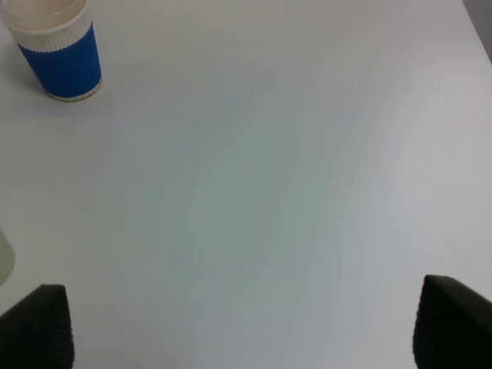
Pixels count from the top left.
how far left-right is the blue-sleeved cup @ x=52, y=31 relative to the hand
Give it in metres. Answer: 0.147 m left
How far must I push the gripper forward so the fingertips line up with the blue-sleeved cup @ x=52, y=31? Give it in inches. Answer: about 13.1 in
